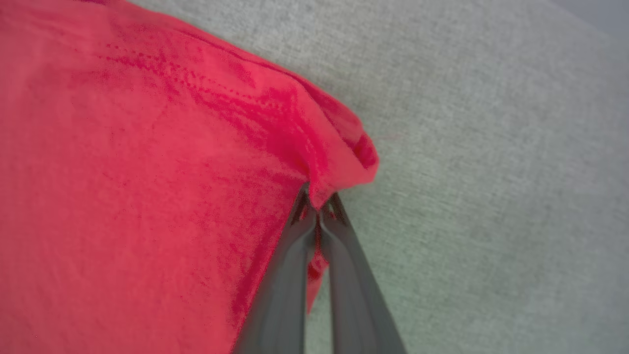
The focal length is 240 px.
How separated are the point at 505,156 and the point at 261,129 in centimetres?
10.6

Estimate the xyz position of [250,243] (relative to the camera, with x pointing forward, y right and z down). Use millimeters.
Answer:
(98, -25, 29)

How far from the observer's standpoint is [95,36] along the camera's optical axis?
3.32 inches

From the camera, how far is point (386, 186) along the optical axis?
0.099 metres

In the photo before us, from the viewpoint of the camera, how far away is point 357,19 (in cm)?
9.3

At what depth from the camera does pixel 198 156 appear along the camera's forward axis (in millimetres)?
95

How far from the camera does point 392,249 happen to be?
0.335 ft

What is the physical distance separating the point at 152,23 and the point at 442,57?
0.113 m

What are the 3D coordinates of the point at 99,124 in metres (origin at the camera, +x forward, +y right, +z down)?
(0.090, -0.083, -0.019)

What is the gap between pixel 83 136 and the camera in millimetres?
91

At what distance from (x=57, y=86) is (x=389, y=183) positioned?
5.36 inches

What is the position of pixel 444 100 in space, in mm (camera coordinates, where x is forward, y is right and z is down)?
(98, 55, -31)

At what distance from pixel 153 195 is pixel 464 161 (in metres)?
0.130

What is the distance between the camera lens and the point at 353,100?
0.095 m

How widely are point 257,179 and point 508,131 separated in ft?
0.361

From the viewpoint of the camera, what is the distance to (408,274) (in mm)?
104

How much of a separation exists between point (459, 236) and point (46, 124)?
0.176 metres

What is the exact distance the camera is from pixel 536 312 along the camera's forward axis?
0.374 ft
